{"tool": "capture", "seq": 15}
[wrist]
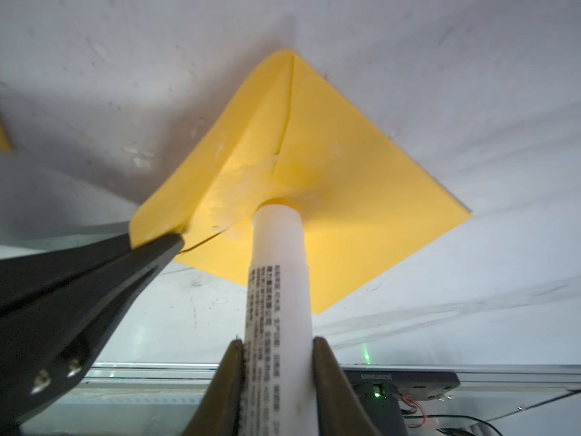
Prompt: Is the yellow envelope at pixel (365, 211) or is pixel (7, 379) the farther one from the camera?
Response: yellow envelope at pixel (365, 211)

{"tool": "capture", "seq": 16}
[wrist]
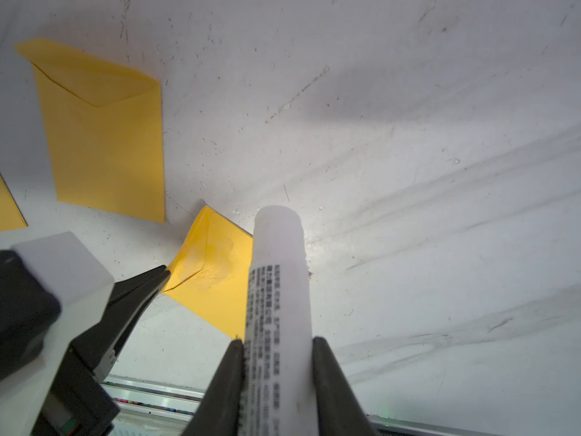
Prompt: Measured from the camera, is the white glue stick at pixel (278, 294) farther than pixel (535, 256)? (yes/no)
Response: no

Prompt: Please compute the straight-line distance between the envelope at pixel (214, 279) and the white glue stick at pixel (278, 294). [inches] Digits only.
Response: 6.7

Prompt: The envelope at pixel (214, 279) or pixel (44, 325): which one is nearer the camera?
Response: pixel (44, 325)

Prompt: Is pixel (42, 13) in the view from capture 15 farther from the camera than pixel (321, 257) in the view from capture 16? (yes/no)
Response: no

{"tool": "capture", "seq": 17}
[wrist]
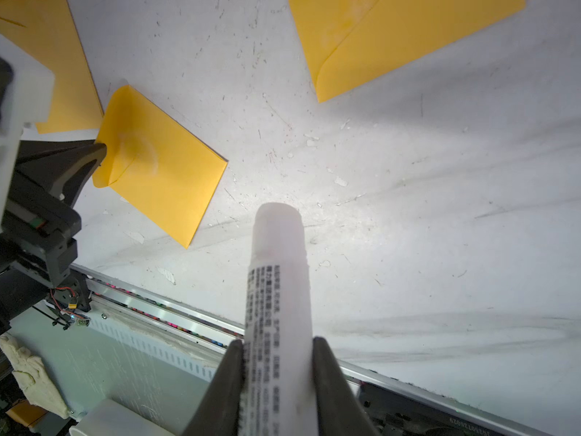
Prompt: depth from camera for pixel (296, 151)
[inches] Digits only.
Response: 7.5

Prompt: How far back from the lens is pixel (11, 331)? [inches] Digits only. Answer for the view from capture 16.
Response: 2.7

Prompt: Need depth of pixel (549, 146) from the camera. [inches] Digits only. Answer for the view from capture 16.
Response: 6.7

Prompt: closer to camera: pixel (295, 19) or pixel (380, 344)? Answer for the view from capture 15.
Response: pixel (295, 19)

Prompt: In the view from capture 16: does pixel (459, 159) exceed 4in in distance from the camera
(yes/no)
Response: yes

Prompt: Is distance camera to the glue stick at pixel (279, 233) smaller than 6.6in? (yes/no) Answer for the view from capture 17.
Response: yes

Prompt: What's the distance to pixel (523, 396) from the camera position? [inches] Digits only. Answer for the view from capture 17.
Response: 8.9

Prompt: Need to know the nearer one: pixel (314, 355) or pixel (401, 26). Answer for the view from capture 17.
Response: pixel (314, 355)

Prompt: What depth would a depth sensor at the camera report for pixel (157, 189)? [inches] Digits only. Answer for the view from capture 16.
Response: 8.2

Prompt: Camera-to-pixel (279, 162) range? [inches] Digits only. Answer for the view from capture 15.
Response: 3.8

